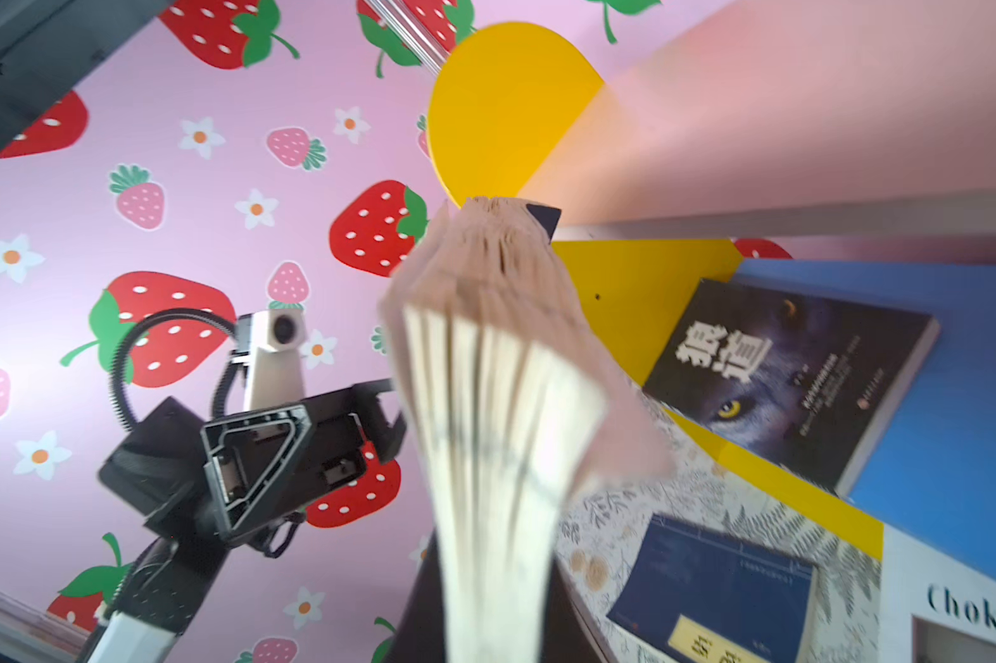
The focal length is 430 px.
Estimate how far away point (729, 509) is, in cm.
49.5
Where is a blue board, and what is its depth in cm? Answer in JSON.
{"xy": [985, 471], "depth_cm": 24.7}
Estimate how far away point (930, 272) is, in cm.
34.4
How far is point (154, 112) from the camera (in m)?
0.666
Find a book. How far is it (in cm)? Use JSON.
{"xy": [791, 371], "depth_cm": 36.5}
